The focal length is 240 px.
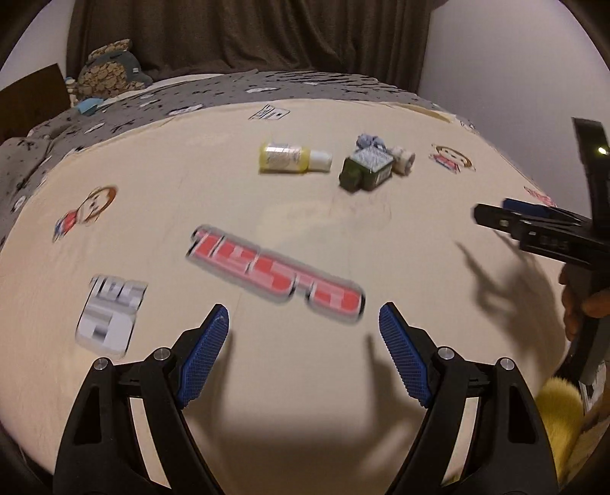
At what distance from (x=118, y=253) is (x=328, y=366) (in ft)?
0.651

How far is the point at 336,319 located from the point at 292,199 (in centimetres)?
12.4

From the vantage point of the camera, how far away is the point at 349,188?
0.784 feet

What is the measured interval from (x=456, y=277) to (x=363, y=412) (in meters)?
0.135

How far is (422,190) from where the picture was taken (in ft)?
0.833

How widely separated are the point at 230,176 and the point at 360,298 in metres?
0.190

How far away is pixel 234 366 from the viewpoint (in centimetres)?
11.8

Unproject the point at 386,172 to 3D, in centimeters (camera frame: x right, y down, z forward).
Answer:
(9.1, -8.3, 24.9)

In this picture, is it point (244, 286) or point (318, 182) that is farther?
point (318, 182)

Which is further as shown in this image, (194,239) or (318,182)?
(318,182)

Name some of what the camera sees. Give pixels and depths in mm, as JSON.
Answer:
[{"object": "small white roll", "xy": [403, 159], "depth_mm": 257}, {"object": "dark green box", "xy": [367, 171], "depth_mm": 231}, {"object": "crumpled blue-grey wad", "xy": [368, 143], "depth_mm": 277}, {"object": "cream printed sheet", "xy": [305, 229], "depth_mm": 197}, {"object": "white cap", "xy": [321, 161], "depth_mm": 250}]

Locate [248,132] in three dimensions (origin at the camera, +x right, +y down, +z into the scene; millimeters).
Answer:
(-91, -179, 334)

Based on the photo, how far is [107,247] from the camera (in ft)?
0.552

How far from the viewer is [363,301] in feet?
0.505

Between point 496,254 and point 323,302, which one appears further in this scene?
point 496,254

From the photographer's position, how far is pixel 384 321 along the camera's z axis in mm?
109

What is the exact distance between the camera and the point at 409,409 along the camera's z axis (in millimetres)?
104

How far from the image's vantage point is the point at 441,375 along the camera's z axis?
0.202 ft
